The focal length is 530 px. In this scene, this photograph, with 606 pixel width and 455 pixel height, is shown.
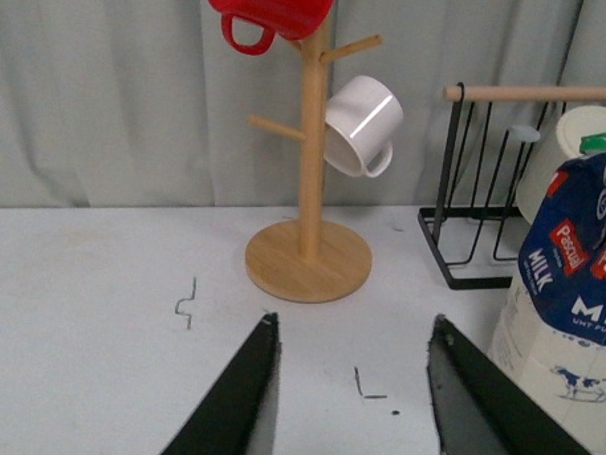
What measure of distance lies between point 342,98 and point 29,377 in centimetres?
34.8

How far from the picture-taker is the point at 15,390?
1.329 ft

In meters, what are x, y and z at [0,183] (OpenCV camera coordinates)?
(-0.340, -0.049, 0.586)

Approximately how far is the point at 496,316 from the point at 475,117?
19.8 centimetres

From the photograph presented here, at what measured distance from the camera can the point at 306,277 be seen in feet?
1.644

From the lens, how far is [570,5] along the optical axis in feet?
1.665

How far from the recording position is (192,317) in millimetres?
473

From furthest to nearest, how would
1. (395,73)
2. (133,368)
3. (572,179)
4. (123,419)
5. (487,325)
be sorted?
(395,73), (487,325), (133,368), (123,419), (572,179)

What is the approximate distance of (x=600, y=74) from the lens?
1.760ft

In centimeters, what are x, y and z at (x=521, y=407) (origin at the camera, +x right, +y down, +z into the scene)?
(3.1, 2.5, 7.5)

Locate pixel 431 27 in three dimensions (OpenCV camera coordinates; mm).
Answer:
(121, -188, 491)

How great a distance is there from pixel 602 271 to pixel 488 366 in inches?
8.89

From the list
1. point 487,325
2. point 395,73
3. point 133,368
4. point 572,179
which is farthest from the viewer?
point 395,73

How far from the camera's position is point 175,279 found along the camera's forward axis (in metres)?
0.515

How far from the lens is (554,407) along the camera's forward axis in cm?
34.0

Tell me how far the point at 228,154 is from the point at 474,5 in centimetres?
28.4

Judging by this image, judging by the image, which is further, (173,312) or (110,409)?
(173,312)

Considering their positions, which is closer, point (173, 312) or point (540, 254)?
point (540, 254)

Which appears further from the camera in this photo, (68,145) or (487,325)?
(68,145)

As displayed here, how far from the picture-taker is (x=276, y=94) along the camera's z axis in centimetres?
52.0

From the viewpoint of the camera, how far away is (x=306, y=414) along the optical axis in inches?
15.45

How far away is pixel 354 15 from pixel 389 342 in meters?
0.293

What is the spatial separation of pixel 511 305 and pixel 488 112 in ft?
0.763
